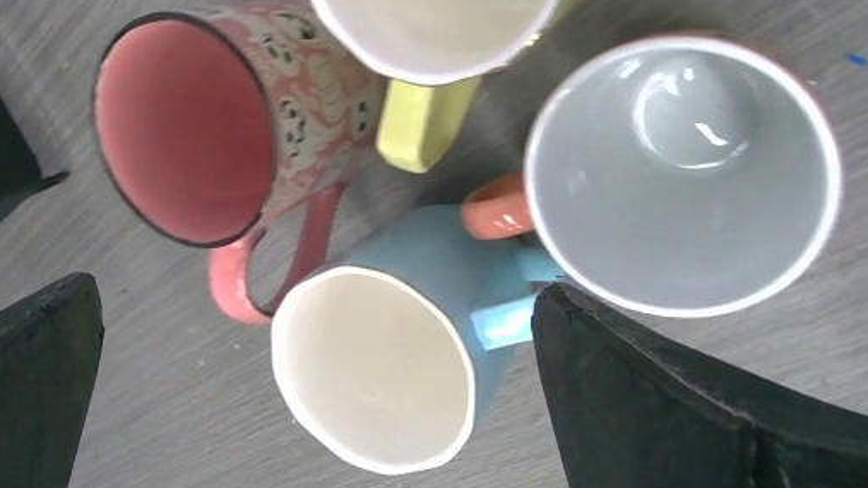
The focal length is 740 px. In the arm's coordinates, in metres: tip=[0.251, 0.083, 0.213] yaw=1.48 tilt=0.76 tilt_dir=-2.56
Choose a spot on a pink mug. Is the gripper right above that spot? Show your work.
Pink mug: pixel (240, 96)
Where the gripper would land: (562, 126)
Gap right in the image: about -0.085 m
Gap up in the image: about 0.021 m
Image right, in the arm's axes = (cos(yaw), sin(yaw)) = (cos(1.48), sin(1.48)) = (0.091, 0.996)
Image up, in the arm's axes = (-sin(yaw), cos(yaw)) = (-0.996, 0.091)
Move = gap right * image right + gap up * image up = -0.085 * (0.091, 0.996) + 0.021 * (-0.996, 0.091) = (-0.029, -0.083) m
Goal = tip + move = (0.251, 0.083) + (-0.029, -0.083) = (0.222, 0.000) m
Distance to move = sqrt((-0.029)^2 + (-0.083)^2) = 0.088 m
Lined up (within 0.02 m)? 0.088 >= 0.02, so no
